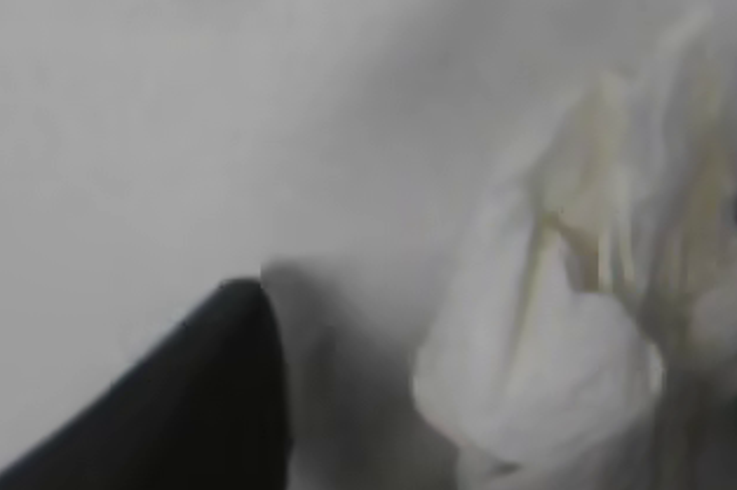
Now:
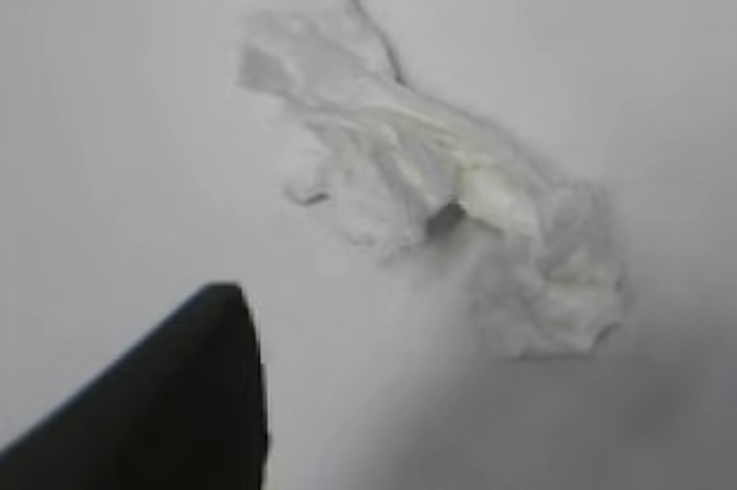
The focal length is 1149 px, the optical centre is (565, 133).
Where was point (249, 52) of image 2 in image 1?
out of view
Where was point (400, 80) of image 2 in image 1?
out of view
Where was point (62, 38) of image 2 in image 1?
out of view
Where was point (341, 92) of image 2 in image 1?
out of view
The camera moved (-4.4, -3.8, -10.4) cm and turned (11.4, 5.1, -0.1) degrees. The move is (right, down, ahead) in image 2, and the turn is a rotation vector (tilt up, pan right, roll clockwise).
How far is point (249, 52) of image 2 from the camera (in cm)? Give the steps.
In image 1: out of view, so can't triangulate
Estimated depth ≈ 20.7 cm
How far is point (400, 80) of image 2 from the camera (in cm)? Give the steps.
In image 1: out of view, so can't triangulate
Estimated depth ≈ 21.2 cm
